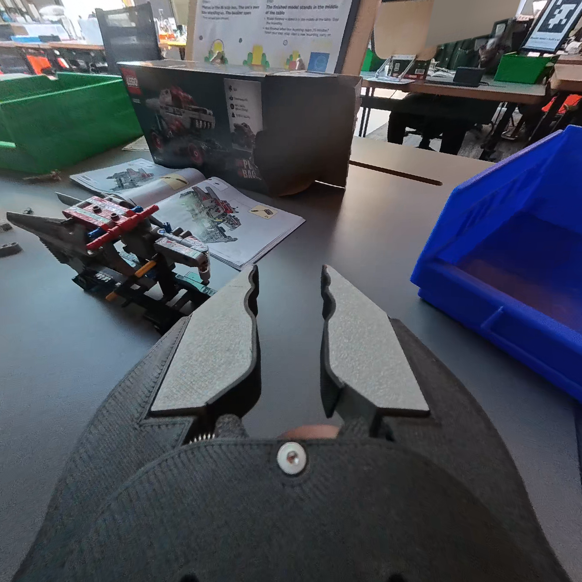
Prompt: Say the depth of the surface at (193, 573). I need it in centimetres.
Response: 3.7 centimetres

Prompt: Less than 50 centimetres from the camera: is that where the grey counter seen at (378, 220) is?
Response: Yep

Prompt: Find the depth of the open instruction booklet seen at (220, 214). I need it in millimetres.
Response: 336 millimetres

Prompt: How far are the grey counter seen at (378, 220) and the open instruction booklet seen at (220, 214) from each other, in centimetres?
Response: 21.6 centimetres

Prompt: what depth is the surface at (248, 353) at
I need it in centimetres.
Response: 7.8 centimetres

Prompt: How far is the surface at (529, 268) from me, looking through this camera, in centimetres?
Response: 26.7 centimetres

